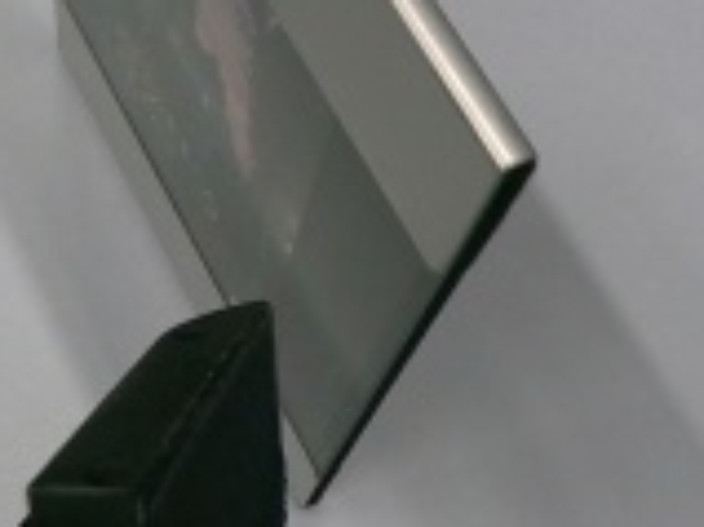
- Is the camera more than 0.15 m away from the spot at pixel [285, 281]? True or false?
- true
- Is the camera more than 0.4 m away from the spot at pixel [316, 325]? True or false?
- false
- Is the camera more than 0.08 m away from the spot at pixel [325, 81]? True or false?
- true
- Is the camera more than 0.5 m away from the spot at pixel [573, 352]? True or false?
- false
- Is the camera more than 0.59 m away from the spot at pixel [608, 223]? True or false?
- false
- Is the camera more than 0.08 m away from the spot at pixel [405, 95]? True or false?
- true
